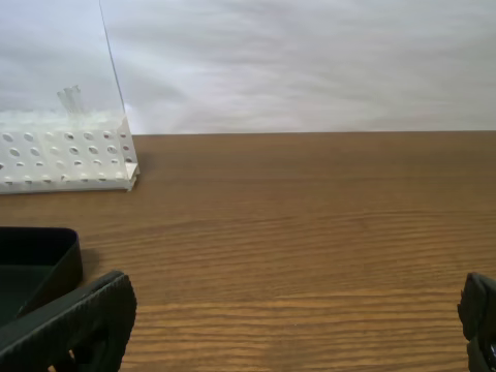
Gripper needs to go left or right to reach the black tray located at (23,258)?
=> left
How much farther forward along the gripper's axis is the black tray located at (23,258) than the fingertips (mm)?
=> 176 millimeters
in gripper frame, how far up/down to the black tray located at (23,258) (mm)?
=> 139 millimeters down
